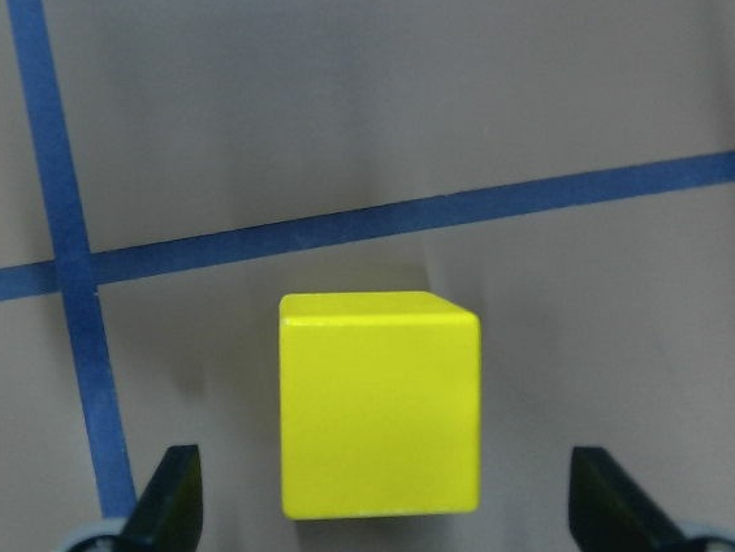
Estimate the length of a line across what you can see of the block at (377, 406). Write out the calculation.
Real size ≈ 4.8 cm
Edges: (280, 406), (480, 406)
Apparent size = 480 - 280 = 200 px
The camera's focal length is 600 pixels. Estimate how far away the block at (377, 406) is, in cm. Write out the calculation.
Distance = focal length × real size / apparent size = 600 × 4.8 / 200 = 14.4 cm
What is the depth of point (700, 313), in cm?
19.8
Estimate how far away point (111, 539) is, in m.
0.108
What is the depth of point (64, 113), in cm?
17.9
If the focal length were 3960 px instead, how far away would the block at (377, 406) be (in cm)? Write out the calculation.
Distance = focal length × real size / apparent size = 3960 × 4.8 / 200 = 95.0 cm
